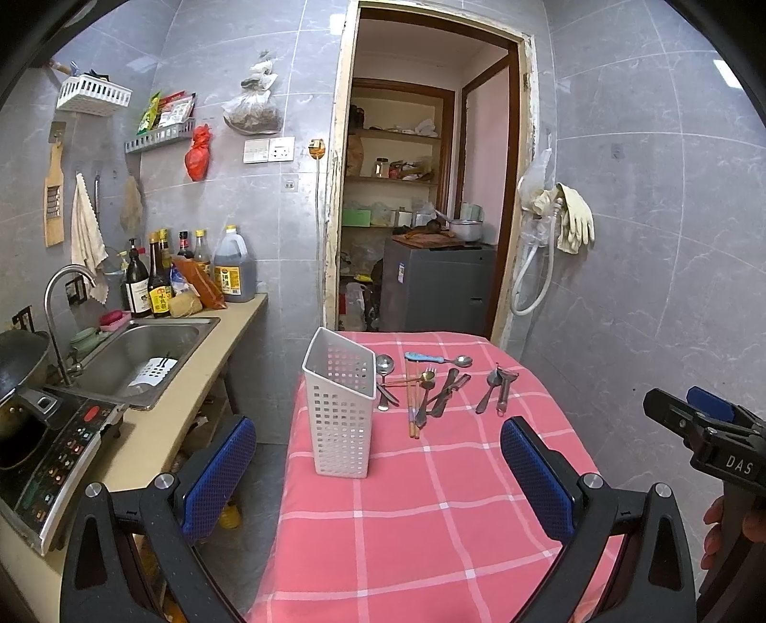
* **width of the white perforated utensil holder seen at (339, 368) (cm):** 7.1
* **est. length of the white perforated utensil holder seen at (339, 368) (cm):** 18.8
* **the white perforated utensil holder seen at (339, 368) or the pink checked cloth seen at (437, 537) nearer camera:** pink checked cloth
